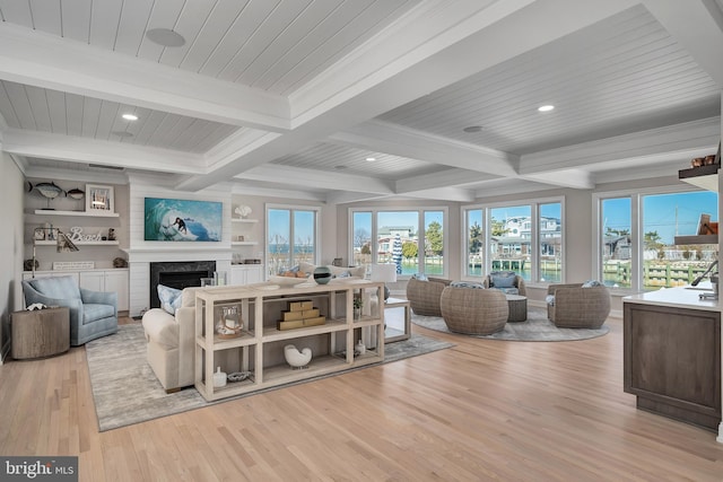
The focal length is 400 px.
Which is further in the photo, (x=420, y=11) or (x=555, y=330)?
(x=555, y=330)

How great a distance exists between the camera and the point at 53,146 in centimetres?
468

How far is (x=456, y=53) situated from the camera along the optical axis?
85.7 inches

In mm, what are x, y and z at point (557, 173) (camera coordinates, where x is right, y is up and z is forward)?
(3168, 1095, 6504)

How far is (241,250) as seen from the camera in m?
8.83

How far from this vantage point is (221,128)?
14.3ft

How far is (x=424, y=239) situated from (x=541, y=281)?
2886 millimetres

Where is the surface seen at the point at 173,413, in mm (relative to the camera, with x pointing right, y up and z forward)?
(-1451, -1334, 3105)

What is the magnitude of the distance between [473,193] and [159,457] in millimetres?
8338

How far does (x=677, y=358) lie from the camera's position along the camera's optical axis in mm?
3025

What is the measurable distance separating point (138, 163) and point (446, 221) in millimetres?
6883

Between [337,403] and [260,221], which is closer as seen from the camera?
[337,403]

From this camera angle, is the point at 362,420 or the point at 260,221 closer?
the point at 362,420

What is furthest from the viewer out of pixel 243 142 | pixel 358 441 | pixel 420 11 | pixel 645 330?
pixel 243 142

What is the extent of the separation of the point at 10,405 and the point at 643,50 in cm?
545

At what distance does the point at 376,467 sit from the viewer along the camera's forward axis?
7.76 ft

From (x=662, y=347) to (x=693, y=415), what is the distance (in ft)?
1.64

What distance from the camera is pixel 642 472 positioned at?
7.59ft

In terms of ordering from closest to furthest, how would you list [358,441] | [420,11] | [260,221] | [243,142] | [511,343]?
[420,11], [358,441], [243,142], [511,343], [260,221]

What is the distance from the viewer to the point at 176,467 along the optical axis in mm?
2359

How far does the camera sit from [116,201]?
24.1ft

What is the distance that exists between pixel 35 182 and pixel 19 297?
2.04 metres

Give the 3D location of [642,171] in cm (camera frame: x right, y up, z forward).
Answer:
(478, 119, 686)
